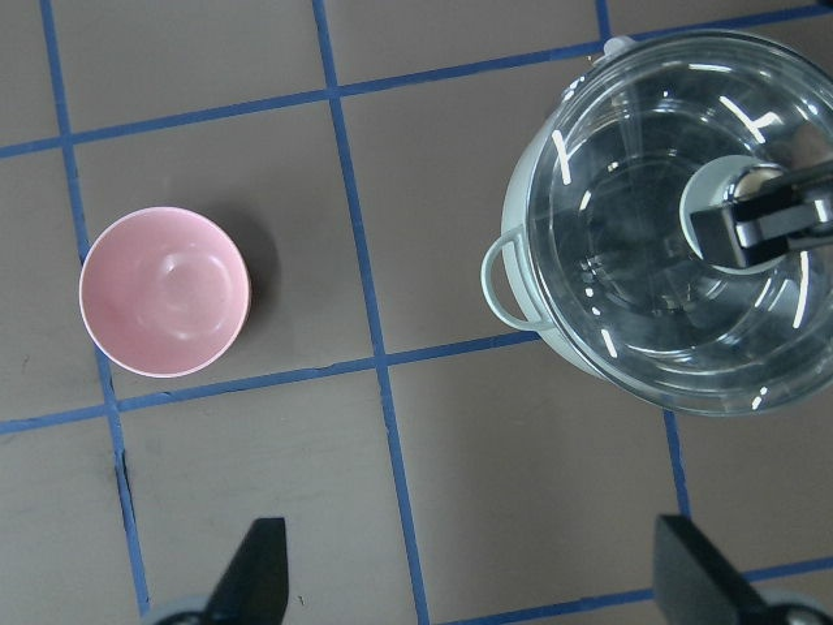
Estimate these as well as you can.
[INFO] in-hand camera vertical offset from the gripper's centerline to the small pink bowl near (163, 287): 1.7 inches up.
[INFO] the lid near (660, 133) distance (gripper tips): 15.4 inches.
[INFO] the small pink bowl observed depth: 20.5 inches.
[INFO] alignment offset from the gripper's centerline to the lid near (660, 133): 6.7 inches right / 6.4 inches up.
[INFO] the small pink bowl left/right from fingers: 9.2 inches left.
